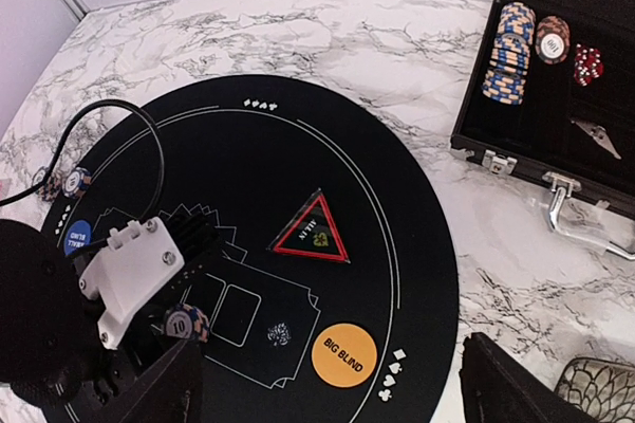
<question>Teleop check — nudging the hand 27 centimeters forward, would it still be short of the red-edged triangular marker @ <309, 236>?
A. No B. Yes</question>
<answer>A</answer>
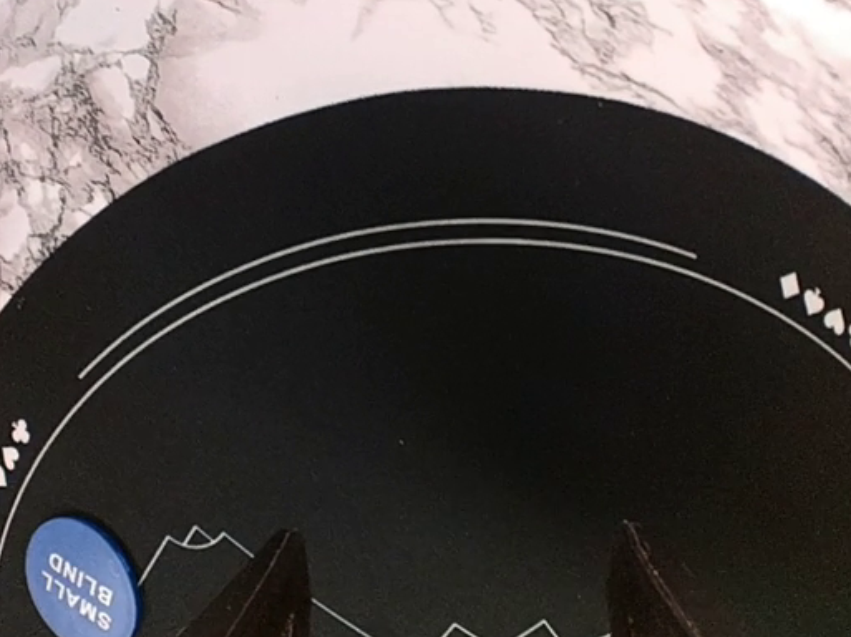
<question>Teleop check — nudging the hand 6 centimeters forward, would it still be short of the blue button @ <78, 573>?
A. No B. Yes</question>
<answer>A</answer>
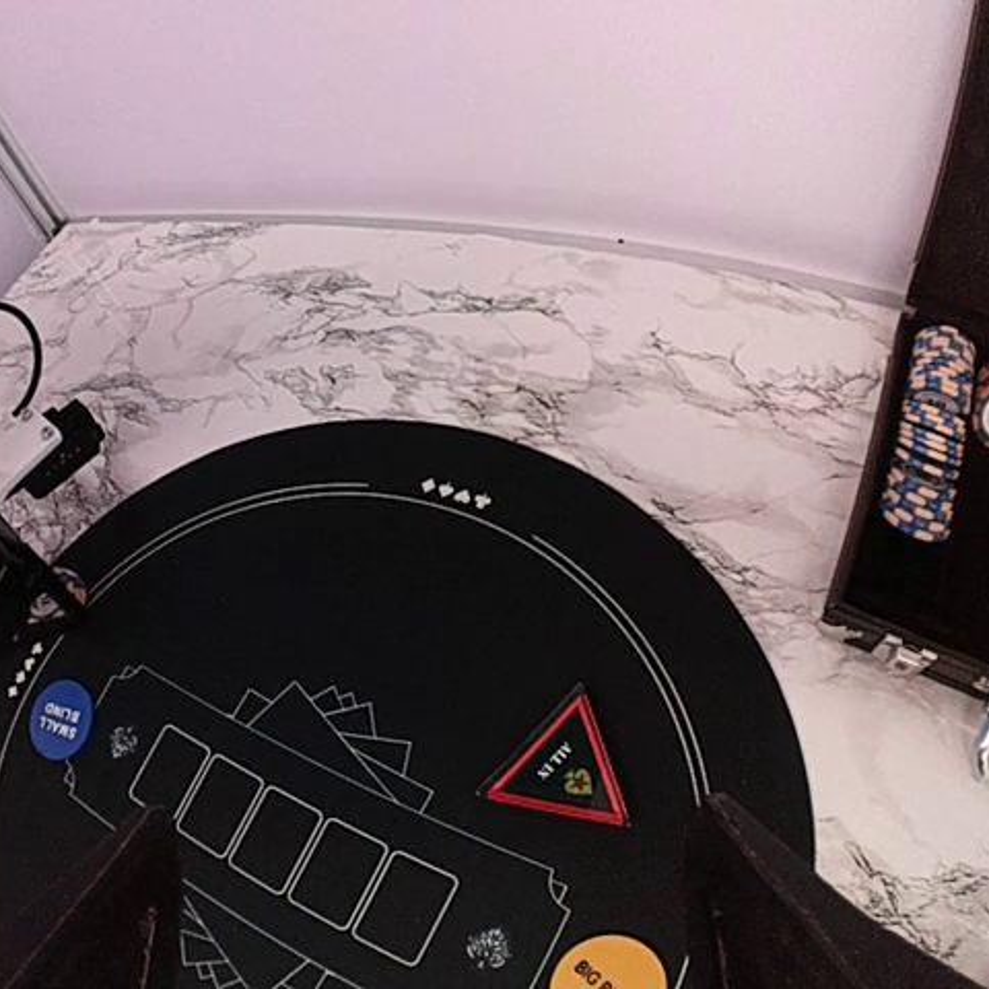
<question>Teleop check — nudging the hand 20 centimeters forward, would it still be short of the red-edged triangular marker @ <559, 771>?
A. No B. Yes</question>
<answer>A</answer>
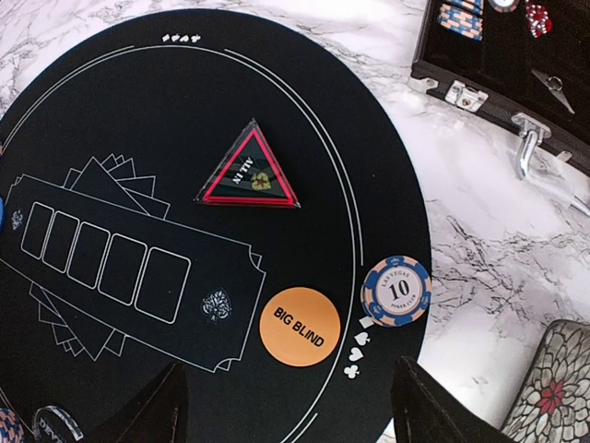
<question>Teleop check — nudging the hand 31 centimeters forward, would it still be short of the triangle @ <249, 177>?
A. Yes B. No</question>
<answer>B</answer>
